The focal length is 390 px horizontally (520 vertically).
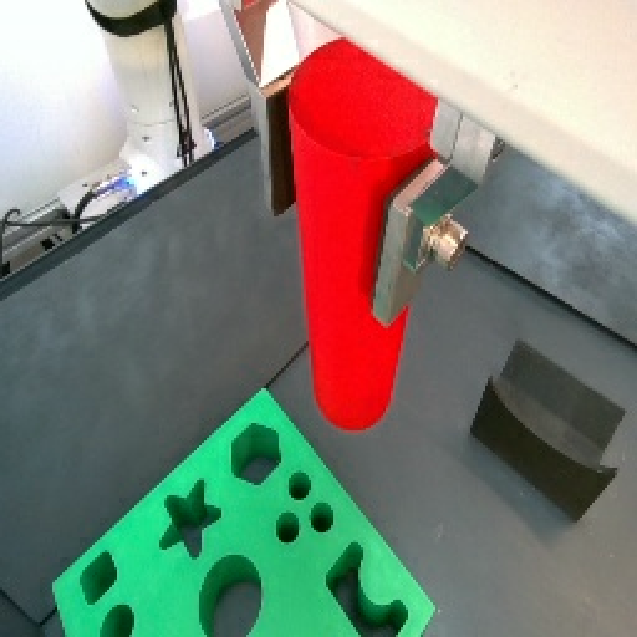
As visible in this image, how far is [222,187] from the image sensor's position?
1.558ft

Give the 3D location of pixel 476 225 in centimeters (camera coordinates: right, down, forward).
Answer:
(26.1, -11.4, 61.2)

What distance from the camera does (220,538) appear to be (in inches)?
13.66

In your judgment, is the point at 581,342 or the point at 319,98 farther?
the point at 581,342

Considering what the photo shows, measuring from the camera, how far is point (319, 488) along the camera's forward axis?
0.37m

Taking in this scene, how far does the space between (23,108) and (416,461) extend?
34.30 inches

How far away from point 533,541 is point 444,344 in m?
0.20

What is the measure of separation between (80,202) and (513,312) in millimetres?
696

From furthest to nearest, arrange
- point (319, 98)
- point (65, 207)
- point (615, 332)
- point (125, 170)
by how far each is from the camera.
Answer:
point (65, 207) > point (125, 170) > point (615, 332) > point (319, 98)

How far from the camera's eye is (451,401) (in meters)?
0.47

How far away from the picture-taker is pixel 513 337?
0.53 meters

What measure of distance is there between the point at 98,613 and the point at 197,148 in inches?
19.05

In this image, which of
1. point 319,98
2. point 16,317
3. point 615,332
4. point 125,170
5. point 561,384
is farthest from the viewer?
point 125,170

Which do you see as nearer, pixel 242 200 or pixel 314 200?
pixel 314 200

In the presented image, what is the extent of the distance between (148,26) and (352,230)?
474 millimetres

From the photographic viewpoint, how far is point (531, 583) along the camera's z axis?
364 millimetres

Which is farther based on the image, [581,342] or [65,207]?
[65,207]

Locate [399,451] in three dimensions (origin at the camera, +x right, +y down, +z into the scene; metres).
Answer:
(0.100, 0.111, 0.442)

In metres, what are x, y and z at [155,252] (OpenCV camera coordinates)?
(-0.172, -0.057, 0.430)

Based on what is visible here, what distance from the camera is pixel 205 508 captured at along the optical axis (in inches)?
15.71

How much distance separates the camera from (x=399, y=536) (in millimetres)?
392

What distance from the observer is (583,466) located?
1.173 ft

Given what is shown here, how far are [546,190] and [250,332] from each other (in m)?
0.46
